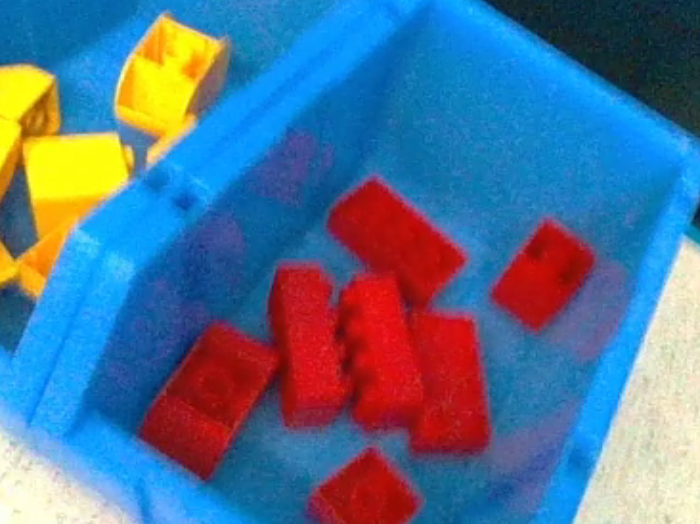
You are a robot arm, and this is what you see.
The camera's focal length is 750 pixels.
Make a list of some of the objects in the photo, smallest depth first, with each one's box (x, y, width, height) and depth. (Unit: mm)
1. red toy brick: [140, 323, 137, 155]; 285 mm
2. yellow toy brick: [17, 222, 60, 78]; 296 mm
3. yellow toy brick: [23, 134, 111, 105]; 306 mm
4. red toy brick: [340, 275, 85, 155]; 310 mm
5. red toy brick: [268, 264, 82, 164]; 311 mm
6. red toy brick: [409, 312, 83, 141]; 322 mm
7. yellow toy brick: [115, 13, 116, 125]; 341 mm
8. red toy brick: [492, 220, 103, 111]; 359 mm
9. red toy brick: [327, 178, 138, 128]; 360 mm

